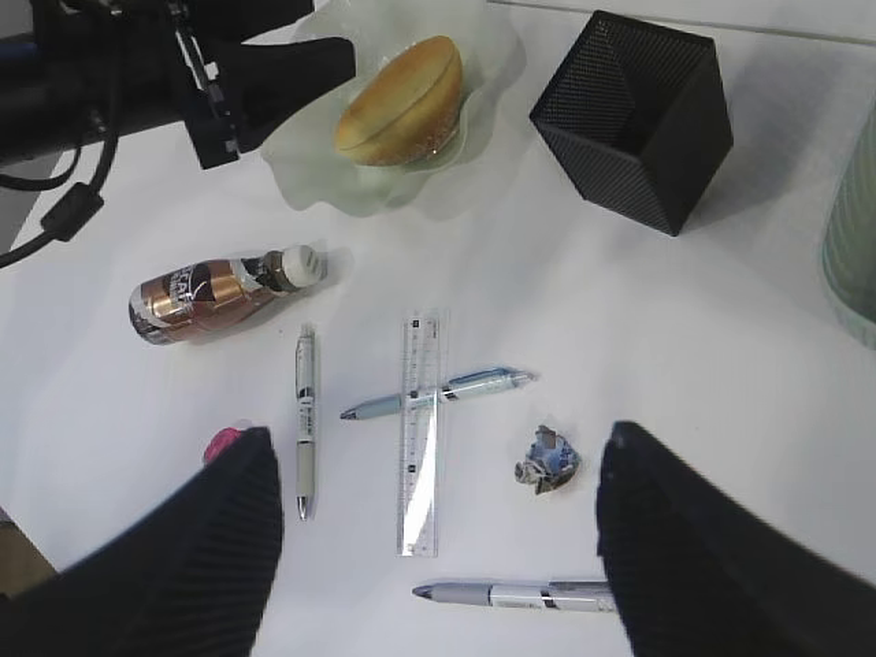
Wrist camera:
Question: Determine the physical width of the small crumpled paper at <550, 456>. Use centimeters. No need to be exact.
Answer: Around 3 cm

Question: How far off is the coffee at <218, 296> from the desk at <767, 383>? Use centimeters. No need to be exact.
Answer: Around 41 cm

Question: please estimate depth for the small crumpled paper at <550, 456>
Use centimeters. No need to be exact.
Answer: Around 41 cm

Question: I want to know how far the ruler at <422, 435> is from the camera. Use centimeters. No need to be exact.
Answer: Around 47 cm

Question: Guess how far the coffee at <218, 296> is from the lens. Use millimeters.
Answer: Around 552 mm

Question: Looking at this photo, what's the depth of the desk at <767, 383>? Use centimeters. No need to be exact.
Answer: Around 38 cm

